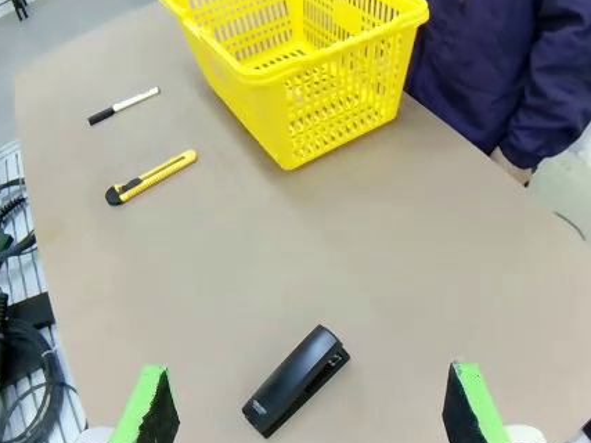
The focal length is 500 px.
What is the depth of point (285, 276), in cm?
57.2
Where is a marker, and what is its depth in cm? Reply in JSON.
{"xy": [114, 110], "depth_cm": 82.0}
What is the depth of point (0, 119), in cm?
244.0
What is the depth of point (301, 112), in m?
0.59
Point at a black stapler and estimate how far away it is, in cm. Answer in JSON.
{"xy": [320, 356], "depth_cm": 45.3}
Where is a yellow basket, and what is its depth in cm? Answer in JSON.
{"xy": [301, 40], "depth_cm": 85.5}
